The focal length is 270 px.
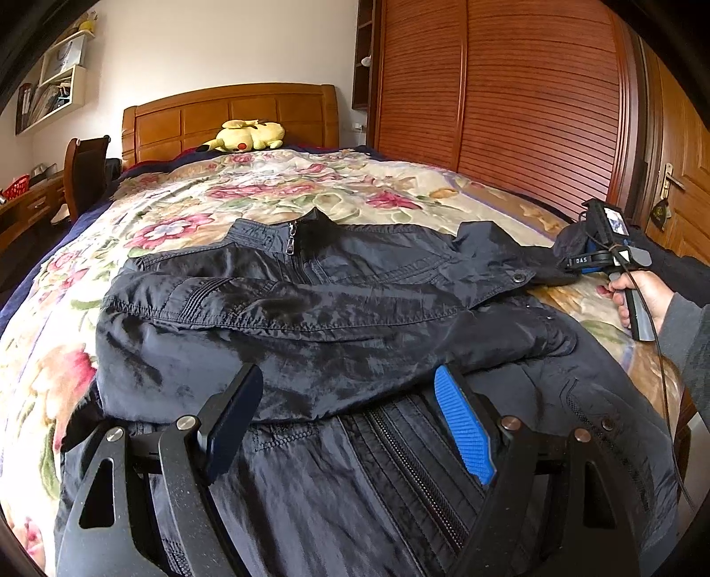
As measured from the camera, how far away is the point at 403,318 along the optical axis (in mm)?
263

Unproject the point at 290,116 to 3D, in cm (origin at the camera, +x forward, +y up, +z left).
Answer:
(140.0, 112.7, 36.3)

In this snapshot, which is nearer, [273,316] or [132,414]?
[132,414]

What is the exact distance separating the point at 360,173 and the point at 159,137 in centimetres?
125.7

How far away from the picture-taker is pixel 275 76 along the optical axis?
1.26 metres

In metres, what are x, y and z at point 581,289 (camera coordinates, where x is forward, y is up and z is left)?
(0.318, 0.015, -0.368)

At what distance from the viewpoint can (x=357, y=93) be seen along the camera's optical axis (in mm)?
1475

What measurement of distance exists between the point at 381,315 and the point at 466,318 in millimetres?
87

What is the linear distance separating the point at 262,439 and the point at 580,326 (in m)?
0.32

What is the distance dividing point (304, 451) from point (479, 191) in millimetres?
734

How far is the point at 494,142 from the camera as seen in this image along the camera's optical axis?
769 mm

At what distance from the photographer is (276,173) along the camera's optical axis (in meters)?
0.94

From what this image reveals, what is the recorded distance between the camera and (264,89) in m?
1.25

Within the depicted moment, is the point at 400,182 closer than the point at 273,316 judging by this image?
No

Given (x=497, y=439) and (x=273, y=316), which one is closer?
(x=497, y=439)

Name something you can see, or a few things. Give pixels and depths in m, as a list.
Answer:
- jacket (337, 310): 0.265 m
- bedspread (266, 187): 0.745 m

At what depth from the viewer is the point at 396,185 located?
2.475ft

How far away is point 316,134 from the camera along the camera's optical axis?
1520 mm
